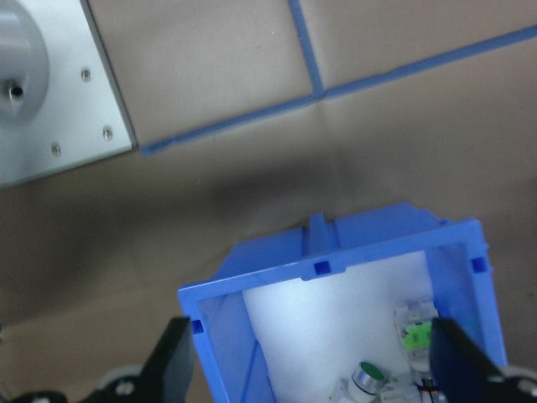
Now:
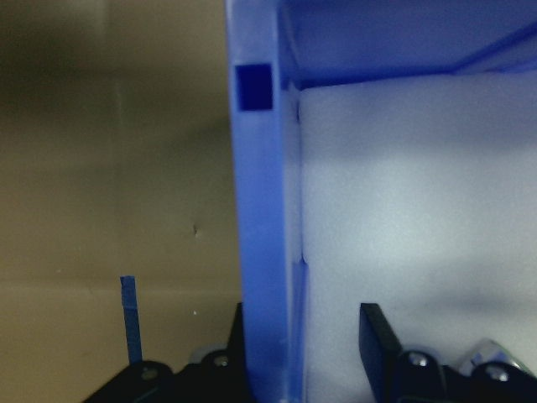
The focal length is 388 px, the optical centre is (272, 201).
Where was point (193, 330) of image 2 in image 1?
hidden
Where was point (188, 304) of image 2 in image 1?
hidden
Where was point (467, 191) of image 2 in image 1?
[343, 284]
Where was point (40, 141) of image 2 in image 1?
[109, 296]
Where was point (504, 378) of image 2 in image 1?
on the gripper
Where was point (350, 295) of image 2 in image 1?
[295, 351]
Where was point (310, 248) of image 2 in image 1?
[267, 330]
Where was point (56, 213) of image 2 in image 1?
[126, 333]
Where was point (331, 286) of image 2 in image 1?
[283, 349]
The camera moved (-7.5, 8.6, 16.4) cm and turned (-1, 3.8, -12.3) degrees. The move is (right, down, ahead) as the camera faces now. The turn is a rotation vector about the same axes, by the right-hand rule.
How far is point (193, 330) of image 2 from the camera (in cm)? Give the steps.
Same point in image 1: hidden, so can't triangulate
Depth by eye ~ 23.8 cm
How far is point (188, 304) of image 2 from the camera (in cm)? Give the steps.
Same point in image 1: hidden, so can't triangulate
Depth by eye ~ 23.6 cm
